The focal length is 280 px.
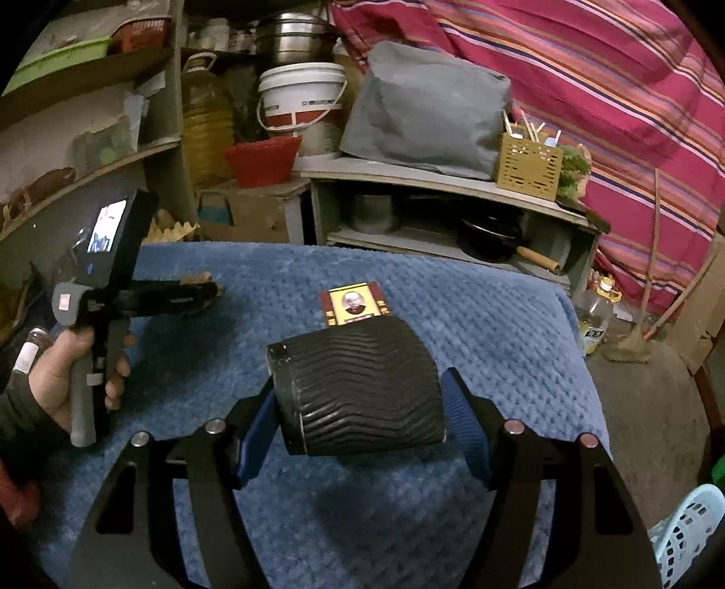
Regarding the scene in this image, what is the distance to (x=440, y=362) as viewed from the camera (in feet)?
0.732

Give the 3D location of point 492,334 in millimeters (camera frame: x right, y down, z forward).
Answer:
(122, 35, 242)

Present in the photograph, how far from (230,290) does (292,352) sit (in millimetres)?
230

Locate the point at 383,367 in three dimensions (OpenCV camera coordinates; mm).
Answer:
(8, 28, 110)

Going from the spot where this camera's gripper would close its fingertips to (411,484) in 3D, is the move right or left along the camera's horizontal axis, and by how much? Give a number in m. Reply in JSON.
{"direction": "right", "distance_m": 0.028}

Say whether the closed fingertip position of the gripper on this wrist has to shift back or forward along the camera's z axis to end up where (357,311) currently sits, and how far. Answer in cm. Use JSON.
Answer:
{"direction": "forward", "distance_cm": 11.8}

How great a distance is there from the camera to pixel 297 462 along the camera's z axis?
156 mm

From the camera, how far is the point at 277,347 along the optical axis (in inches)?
4.41

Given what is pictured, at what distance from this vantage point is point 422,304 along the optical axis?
0.278m

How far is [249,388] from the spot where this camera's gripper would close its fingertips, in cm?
12.4

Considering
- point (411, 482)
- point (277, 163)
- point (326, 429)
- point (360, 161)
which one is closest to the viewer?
point (326, 429)

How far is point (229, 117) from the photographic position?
0.717 metres

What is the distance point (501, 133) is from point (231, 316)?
2.177 feet

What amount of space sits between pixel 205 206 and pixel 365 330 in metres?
0.767

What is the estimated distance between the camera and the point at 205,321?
0.861ft

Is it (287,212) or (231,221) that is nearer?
(287,212)

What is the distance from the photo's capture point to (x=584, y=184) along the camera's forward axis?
589mm

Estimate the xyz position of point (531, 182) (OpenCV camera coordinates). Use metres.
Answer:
(0.382, -0.262, 0.513)

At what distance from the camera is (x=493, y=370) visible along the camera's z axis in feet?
0.687

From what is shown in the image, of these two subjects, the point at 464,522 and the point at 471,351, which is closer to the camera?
the point at 464,522

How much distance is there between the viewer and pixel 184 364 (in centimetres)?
21.8

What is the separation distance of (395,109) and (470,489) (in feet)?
2.448

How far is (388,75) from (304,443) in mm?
765

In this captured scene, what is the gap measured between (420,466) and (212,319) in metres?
0.243

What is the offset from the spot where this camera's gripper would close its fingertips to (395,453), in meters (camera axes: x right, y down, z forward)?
(0.020, 0.066, 0.032)

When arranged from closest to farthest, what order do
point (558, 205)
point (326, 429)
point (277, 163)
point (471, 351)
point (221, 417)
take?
point (326, 429) < point (221, 417) < point (471, 351) < point (558, 205) < point (277, 163)

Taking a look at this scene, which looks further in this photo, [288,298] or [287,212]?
[287,212]
